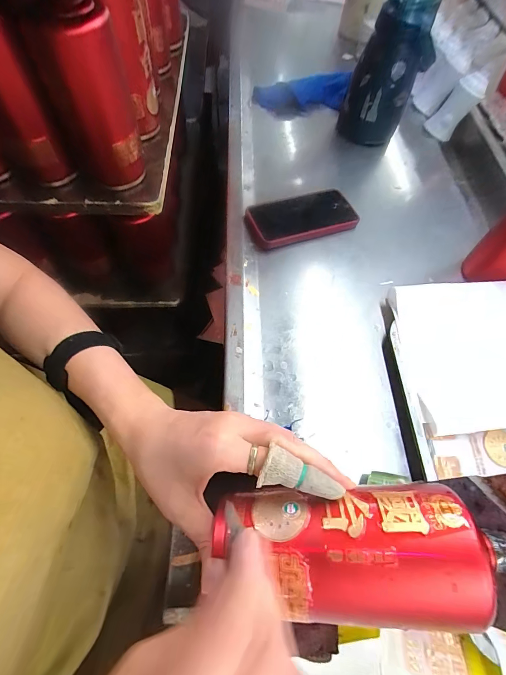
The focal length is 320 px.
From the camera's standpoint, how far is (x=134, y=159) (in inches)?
16.58

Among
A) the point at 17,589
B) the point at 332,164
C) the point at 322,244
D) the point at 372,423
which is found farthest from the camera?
the point at 332,164

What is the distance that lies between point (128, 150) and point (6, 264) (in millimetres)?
216

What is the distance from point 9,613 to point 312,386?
1.017 feet

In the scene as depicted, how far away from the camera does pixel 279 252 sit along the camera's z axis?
1.591 feet

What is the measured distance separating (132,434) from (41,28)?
37.7 cm

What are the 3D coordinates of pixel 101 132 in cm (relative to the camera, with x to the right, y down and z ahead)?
(-17.7, -23.9, 38.6)

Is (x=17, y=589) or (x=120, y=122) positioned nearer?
(x=17, y=589)

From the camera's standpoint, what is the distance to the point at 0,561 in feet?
0.501

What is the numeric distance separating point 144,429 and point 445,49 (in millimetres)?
986

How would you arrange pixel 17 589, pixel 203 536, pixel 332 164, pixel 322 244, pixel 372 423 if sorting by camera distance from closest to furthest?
pixel 17 589 < pixel 203 536 < pixel 372 423 < pixel 322 244 < pixel 332 164

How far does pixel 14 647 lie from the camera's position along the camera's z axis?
174 mm

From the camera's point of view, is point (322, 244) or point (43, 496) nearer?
point (43, 496)

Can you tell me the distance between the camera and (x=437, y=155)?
719 millimetres

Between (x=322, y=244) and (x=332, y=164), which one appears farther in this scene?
(x=332, y=164)

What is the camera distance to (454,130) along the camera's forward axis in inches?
27.68

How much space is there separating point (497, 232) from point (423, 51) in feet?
1.114

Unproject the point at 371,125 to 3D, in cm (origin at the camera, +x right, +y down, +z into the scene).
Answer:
(22.9, -40.8, 64.8)

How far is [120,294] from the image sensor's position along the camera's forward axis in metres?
0.641

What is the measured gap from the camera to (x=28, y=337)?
29.0 cm

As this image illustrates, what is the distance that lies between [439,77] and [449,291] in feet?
2.069

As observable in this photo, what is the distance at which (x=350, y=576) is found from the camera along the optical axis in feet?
0.636

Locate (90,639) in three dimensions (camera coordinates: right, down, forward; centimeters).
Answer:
(-15.6, 29.1, 29.6)
